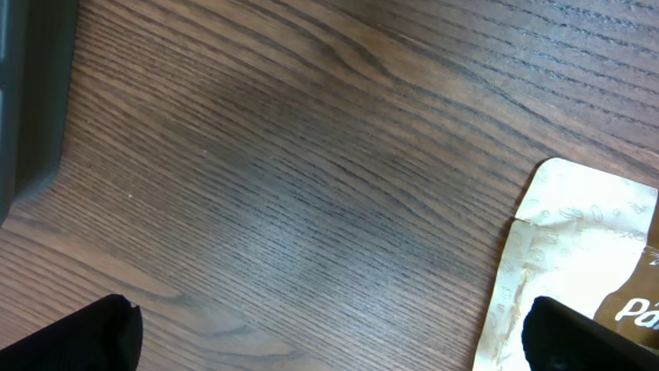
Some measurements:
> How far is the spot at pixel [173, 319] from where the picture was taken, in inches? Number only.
8.5
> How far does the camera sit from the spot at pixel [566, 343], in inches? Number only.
3.1
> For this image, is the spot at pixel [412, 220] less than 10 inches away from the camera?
Yes
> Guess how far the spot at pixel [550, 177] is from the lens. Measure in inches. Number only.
6.0
